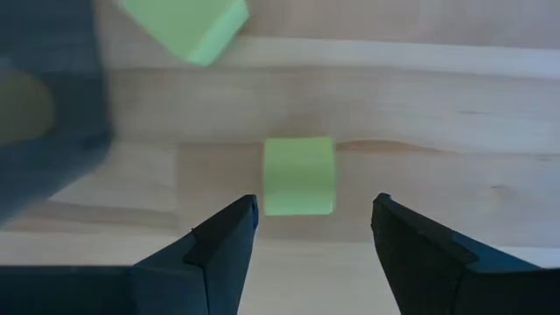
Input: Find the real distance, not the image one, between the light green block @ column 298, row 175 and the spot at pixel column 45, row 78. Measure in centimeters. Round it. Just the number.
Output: 12
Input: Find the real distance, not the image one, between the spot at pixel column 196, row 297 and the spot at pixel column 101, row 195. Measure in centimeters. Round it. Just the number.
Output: 11
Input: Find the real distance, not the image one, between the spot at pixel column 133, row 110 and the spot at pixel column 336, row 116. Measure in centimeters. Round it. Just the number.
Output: 9
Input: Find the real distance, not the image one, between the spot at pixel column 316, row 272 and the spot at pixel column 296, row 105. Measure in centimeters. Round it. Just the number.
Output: 9
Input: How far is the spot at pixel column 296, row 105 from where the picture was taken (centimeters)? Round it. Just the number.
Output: 13
